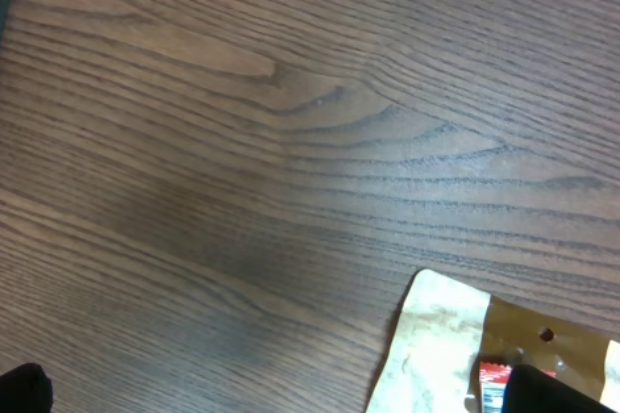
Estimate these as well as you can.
To center on the beige snack bag at 462,328, the arm must translate right.
Only counting the approach direction, the beige snack bag at 462,328 is forward of the fingertip plane by 123 millimeters.
